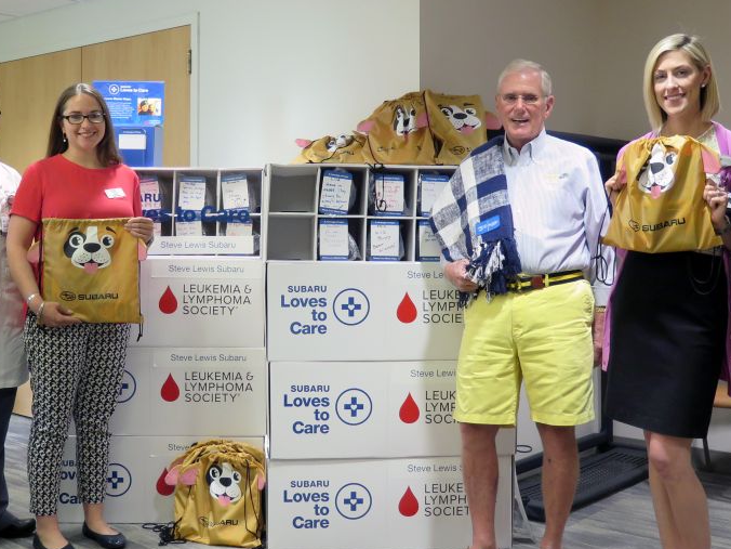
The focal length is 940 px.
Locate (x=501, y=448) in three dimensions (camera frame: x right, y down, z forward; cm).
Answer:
(46, 59, 319)

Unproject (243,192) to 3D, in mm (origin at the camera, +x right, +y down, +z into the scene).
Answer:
(-447, -301, 3440)

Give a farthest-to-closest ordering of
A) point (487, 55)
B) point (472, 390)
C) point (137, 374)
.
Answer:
1. point (487, 55)
2. point (137, 374)
3. point (472, 390)

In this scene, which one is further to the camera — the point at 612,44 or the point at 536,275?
the point at 612,44

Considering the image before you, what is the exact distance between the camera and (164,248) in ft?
11.2

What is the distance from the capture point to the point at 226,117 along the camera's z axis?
16.2 ft

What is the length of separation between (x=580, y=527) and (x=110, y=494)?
1732mm

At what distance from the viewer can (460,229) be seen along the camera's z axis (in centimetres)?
295

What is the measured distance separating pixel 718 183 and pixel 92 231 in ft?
6.01

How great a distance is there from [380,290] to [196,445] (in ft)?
2.86

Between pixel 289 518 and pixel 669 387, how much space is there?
1.38m

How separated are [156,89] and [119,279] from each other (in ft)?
3.20

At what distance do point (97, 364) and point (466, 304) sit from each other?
122 cm

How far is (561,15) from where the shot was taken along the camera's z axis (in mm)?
4959

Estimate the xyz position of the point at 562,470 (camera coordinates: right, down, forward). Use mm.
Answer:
(594, 589, 2828)

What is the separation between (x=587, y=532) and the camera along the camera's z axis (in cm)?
343

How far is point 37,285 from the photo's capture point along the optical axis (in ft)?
9.63

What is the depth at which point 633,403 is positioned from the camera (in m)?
2.50

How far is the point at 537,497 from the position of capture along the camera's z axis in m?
3.85

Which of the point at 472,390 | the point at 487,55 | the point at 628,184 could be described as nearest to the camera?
the point at 628,184

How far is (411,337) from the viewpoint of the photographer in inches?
126

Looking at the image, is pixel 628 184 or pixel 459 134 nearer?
pixel 628 184
